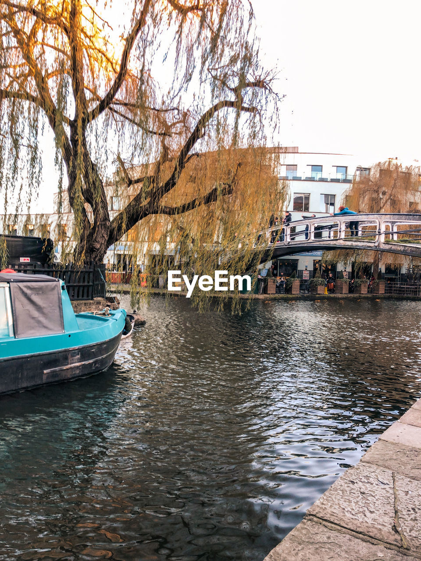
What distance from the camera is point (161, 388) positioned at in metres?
7.52

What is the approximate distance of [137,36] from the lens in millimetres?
9016

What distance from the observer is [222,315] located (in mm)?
18062

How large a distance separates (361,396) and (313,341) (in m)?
5.41

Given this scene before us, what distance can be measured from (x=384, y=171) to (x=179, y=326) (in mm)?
25968

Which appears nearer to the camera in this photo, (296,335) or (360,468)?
(360,468)

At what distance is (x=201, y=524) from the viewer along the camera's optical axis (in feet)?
12.0

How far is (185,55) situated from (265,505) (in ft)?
29.0

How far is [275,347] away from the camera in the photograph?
11.7 m

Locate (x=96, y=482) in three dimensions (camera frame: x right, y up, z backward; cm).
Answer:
(-112, -199, -432)

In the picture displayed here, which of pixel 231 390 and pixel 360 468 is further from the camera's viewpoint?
pixel 231 390

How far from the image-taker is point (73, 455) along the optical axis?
4.89m

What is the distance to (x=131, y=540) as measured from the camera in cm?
342

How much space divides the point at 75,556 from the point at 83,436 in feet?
7.66

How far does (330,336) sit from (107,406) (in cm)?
903

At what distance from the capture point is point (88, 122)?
30.8 feet

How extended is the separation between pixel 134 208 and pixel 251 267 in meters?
6.59

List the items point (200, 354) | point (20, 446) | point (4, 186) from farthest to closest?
point (200, 354), point (4, 186), point (20, 446)

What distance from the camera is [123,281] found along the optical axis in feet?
87.6

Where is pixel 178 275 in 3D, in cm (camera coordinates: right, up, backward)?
(-185, 27, -2550)

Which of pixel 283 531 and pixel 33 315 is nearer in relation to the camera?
pixel 283 531

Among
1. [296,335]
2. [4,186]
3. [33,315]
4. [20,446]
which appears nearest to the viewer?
[20,446]

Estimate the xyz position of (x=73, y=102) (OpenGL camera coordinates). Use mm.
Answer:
(-2805, 3649, -8977)
